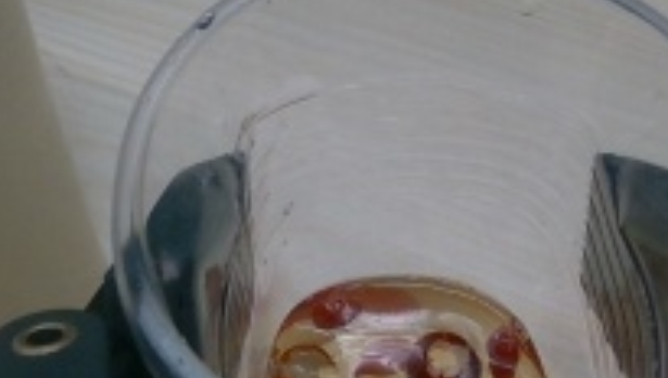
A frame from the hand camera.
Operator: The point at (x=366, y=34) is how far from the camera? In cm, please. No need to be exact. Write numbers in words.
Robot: Twelve centimetres
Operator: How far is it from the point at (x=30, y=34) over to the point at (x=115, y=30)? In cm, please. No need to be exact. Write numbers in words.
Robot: Fifteen centimetres
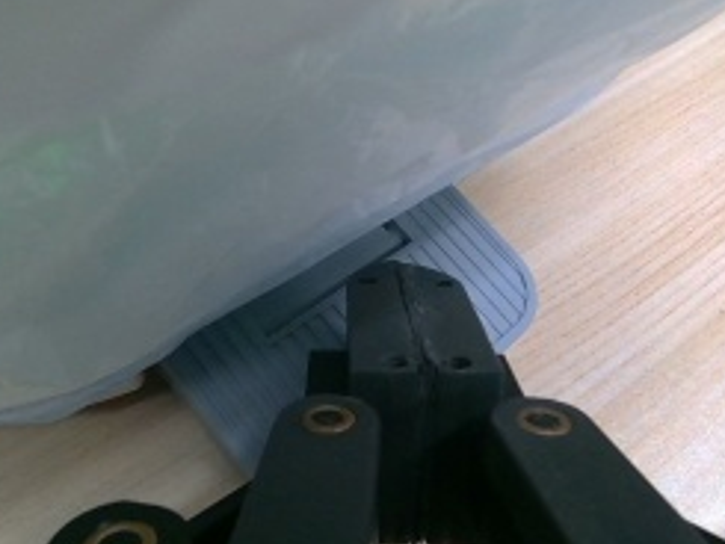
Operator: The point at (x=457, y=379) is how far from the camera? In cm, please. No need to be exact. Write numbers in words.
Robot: Eight centimetres
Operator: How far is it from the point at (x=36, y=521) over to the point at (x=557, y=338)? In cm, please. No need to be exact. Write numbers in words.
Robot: Eleven centimetres
